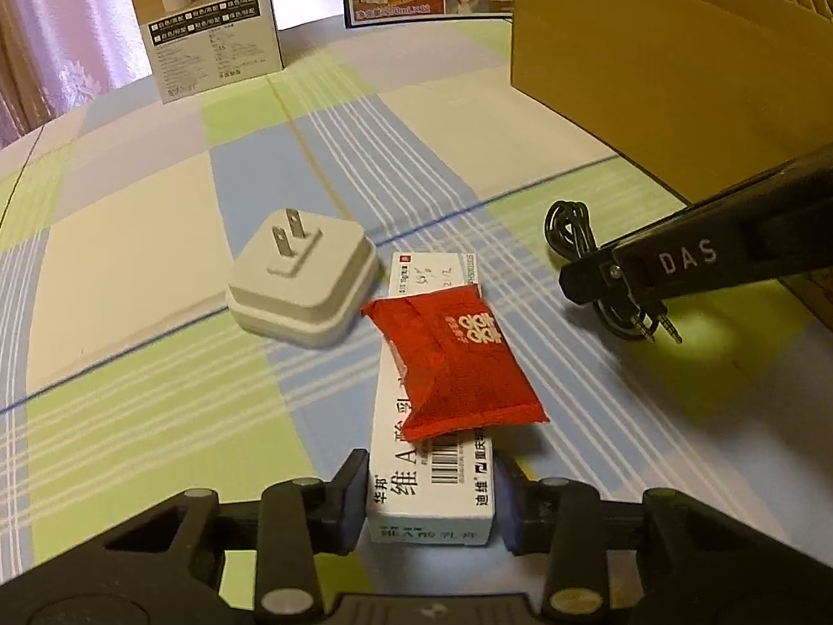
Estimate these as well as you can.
In this photo, the way the brown cardboard container at column 697, row 73 must go, left or right, to reach the white plug adapter is left.
The way the brown cardboard container at column 697, row 73 must go, vertically in the frame, to land at the white plug adapter is down.
